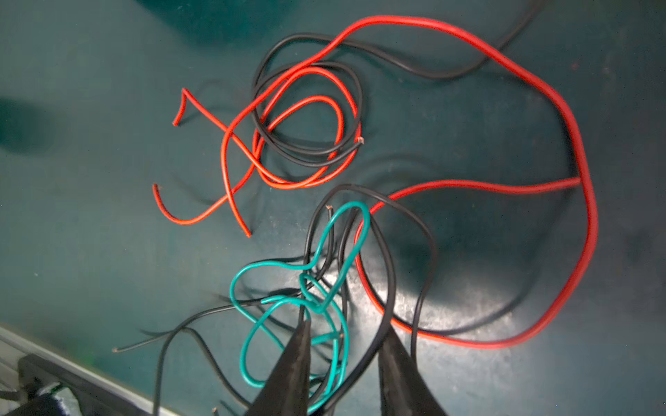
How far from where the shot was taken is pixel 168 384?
217 millimetres

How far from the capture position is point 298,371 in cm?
6.9

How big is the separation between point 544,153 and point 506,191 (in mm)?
25

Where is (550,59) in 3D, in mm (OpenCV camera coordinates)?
(102, -66, 116)

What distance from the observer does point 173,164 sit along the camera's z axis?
0.660 ft

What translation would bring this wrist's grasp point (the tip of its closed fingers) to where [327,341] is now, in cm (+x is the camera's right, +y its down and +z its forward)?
(-1.1, 4.1, 6.9)

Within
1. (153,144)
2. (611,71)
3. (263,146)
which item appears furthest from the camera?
(153,144)

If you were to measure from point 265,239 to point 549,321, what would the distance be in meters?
0.171

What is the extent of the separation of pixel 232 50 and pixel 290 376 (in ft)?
0.659

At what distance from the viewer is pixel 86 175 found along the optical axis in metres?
0.241

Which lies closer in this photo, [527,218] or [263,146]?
[527,218]

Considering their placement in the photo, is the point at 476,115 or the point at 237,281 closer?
the point at 476,115

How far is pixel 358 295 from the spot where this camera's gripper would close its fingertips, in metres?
0.061

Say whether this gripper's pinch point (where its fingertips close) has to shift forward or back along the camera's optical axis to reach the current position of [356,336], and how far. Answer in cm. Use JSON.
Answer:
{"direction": "forward", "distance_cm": 6.1}

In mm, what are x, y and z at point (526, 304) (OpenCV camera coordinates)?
(96, 52, 124)

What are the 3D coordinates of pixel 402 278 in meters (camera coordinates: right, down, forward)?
(0.036, 0.045, 0.145)

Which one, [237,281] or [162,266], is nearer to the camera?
[237,281]

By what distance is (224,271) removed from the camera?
0.189 m

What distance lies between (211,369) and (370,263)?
0.557 feet

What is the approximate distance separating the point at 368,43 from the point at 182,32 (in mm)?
158

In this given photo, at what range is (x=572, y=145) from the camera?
0.378 feet

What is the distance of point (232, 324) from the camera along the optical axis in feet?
0.621

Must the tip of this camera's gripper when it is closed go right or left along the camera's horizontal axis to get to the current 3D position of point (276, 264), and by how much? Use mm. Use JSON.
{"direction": "left", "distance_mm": 48}

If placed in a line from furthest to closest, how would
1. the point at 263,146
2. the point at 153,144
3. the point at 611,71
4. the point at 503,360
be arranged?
the point at 153,144
the point at 263,146
the point at 503,360
the point at 611,71

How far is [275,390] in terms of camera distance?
6.1 centimetres

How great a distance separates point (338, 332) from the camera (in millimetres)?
158

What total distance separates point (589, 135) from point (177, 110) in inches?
10.84
